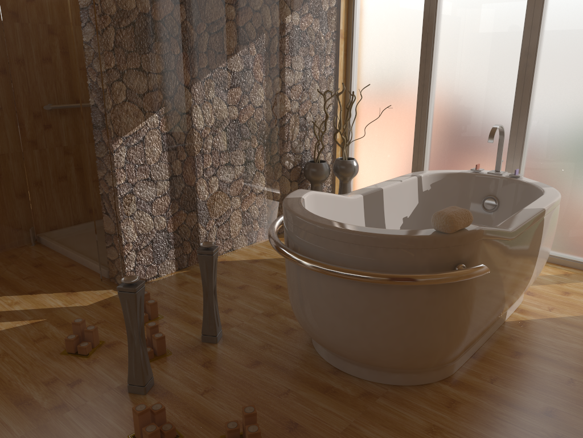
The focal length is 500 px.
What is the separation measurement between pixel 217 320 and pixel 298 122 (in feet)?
6.05

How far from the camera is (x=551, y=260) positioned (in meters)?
3.31

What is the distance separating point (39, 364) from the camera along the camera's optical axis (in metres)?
2.19

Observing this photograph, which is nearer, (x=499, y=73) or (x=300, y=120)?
(x=499, y=73)

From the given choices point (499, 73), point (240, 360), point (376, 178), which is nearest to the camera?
point (240, 360)

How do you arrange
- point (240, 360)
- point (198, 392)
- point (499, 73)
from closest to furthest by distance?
point (198, 392), point (240, 360), point (499, 73)

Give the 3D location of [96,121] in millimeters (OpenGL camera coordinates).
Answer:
(-1019, 507, -2638)

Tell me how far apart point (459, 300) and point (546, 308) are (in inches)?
45.2

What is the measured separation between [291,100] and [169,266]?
4.77ft

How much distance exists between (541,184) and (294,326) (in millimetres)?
1618

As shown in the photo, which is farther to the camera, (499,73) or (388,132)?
(388,132)

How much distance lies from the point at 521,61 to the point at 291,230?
2.12 m

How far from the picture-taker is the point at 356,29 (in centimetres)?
393

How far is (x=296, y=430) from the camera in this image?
5.91 ft

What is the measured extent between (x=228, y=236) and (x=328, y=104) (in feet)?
4.41

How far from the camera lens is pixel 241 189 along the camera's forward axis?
3401mm

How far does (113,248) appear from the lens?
2.83 meters

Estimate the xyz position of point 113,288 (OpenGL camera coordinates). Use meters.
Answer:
(-1.03, -0.40, -2.92)

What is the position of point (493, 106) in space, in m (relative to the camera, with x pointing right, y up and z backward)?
(1.35, 0.75, -3.38)

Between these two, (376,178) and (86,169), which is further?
(376,178)

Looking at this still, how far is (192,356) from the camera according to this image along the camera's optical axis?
2254 mm

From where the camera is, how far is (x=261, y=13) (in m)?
3.23

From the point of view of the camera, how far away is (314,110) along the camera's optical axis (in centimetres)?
382
